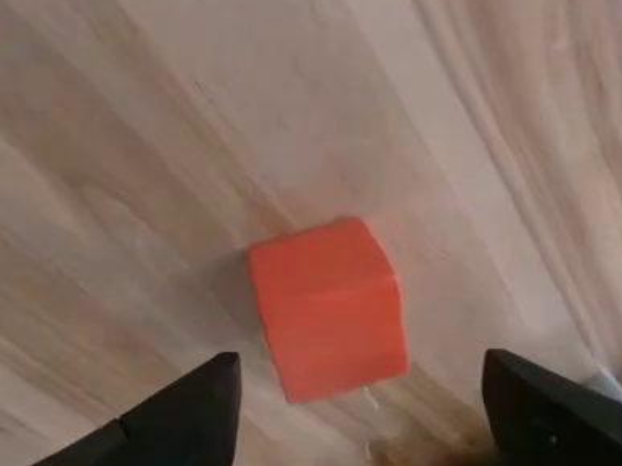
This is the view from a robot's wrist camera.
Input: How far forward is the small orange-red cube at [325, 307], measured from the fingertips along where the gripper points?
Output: 0.7 centimetres
